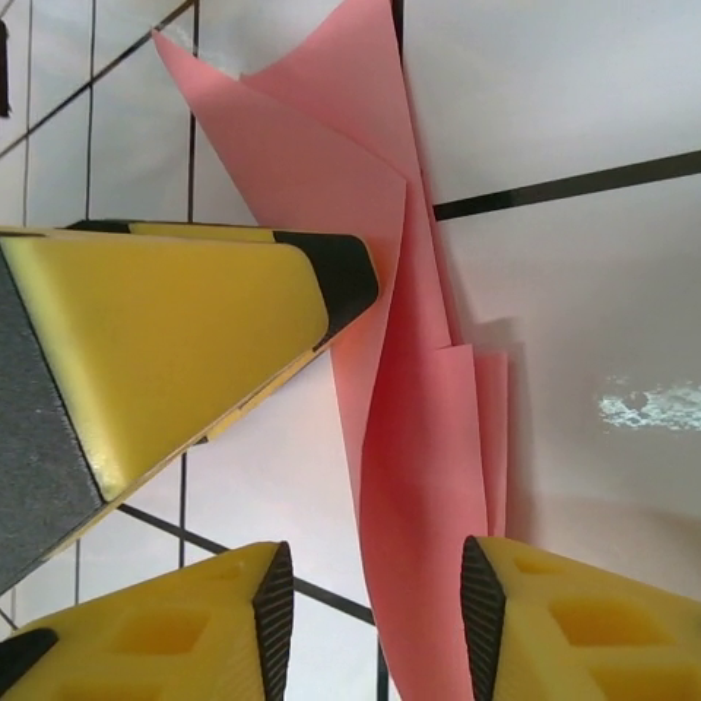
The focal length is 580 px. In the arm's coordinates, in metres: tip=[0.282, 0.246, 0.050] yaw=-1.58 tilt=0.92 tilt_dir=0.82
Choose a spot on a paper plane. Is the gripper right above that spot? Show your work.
Paper plane: pixel (416, 438)
Where the gripper would land: (504, 532)
Gap right in the image ≈ -0.022 m
Gap up in the image ≈ 0.019 m
Image right, in the arm's axes = (cos(yaw), sin(yaw)) = (cos(-1.58), sin(-1.58)) = (-0.009, -1.000)
Image up, in the arm's axes = (-sin(yaw), cos(yaw)) = (1.000, -0.009)
Move = gap right × image right + gap up × image up = -0.022 × (-0.009, -1.000) + 0.019 × (1.000, -0.009) = (0.019, 0.022) m
Goal = tip + move = (0.282, 0.246) + (0.019, 0.022) = (0.301, 0.268) m
Distance to move = √(0.019² + 0.022²) = 0.029 m
Lined up (within 0.02 m)? 0.029 ≥ 0.02, so no
